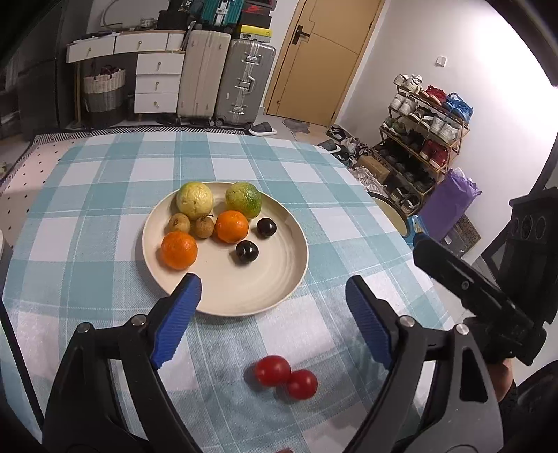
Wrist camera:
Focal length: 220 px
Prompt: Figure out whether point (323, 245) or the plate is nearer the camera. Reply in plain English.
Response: It's the plate.

